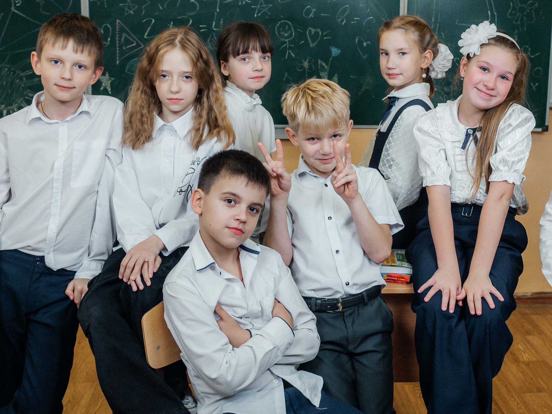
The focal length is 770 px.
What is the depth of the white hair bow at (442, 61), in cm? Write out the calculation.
Edges: (447, 46), (433, 78)
Real size: about 10.8 cm
Size in the image = sqrt((447 - 433)^2 + (78 - 46)^2) = 35 px
Distance from the camera = focal length * real size / size in the image = 770 * 10.8 / 35 = 237.6 cm
